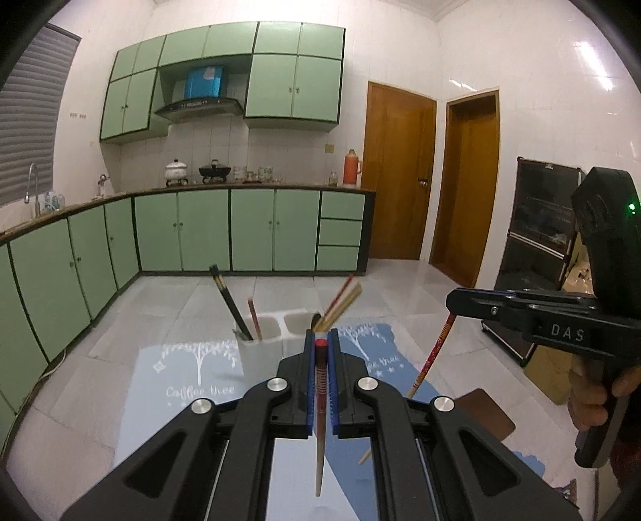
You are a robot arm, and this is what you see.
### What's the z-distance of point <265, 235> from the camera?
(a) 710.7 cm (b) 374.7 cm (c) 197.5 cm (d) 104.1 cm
c

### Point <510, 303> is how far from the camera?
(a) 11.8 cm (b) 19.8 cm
a

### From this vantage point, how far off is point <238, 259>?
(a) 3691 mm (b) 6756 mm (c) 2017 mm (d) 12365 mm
c

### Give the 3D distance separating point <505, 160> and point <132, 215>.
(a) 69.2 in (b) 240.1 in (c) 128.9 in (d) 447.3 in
c

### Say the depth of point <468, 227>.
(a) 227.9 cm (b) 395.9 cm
a

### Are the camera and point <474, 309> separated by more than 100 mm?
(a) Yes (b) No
a

